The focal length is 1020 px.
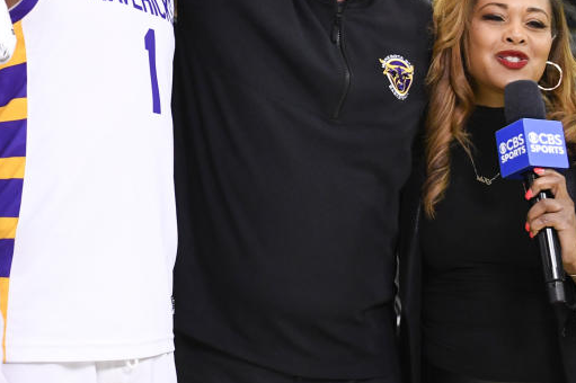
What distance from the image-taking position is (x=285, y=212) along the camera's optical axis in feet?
7.12

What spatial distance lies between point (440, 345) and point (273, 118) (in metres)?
0.63

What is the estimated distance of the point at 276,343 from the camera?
7.15 ft

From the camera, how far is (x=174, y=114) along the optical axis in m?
2.28

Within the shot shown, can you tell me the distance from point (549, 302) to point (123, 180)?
3.11ft

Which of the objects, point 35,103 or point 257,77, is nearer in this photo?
point 35,103

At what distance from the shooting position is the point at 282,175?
217 centimetres

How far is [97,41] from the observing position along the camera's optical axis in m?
1.80

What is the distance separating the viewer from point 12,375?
1688 millimetres

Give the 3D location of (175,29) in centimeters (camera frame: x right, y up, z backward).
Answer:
(-25, 36, -222)

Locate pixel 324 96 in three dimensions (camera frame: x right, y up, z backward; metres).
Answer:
(0.08, 0.21, -2.21)

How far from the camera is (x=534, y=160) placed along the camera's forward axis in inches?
79.9

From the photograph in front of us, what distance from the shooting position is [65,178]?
1736 mm

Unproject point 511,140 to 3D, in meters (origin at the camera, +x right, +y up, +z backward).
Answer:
(0.44, 0.11, -2.09)

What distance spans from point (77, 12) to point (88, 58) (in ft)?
0.28

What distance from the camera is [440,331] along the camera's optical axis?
2356 mm

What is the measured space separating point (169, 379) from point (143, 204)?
13.3 inches

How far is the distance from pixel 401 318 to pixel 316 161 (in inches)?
16.7

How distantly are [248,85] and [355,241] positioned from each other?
404 millimetres

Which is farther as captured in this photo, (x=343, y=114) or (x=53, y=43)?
(x=343, y=114)

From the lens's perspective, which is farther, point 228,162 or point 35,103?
point 228,162
